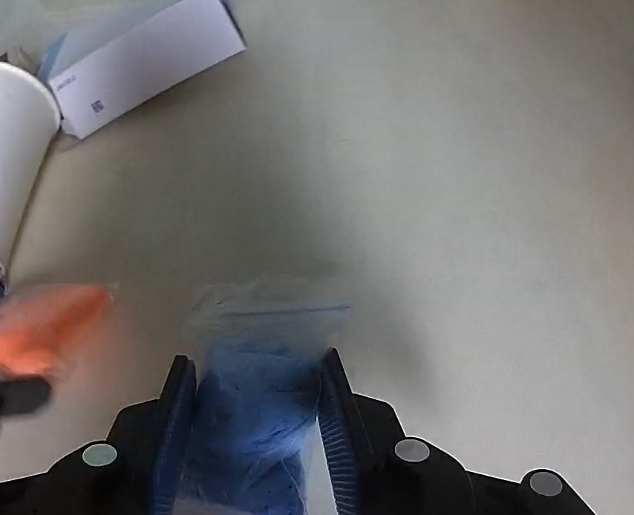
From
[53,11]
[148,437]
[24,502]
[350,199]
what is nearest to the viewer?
[24,502]

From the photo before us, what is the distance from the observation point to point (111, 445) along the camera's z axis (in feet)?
0.249

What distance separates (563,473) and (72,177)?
221mm

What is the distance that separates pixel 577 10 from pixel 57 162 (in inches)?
11.29

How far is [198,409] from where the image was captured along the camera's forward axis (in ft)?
0.355

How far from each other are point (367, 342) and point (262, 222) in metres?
0.056

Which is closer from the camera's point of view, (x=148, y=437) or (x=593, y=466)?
(x=148, y=437)

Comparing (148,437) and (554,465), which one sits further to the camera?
(554,465)

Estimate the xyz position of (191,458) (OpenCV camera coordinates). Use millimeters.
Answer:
(-30, 51, 103)

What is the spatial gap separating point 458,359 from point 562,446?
0.132 ft

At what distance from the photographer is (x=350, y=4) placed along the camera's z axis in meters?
0.216

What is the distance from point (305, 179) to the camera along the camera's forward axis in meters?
0.161

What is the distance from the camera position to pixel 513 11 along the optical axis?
196mm

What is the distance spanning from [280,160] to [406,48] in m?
0.084

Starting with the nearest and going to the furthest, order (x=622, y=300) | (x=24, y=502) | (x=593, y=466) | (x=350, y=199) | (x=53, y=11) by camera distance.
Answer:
(x=24, y=502)
(x=593, y=466)
(x=622, y=300)
(x=350, y=199)
(x=53, y=11)

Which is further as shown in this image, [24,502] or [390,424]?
[390,424]

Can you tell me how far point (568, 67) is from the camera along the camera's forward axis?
17.1 cm

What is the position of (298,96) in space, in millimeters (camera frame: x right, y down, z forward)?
(-7, -68, 184)

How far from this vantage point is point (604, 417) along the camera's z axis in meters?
0.105

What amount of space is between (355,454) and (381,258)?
0.074m

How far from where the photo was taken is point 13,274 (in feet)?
0.536

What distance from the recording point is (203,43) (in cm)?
17.4

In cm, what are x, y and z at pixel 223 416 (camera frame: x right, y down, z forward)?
(-2.2, 3.9, 10.5)
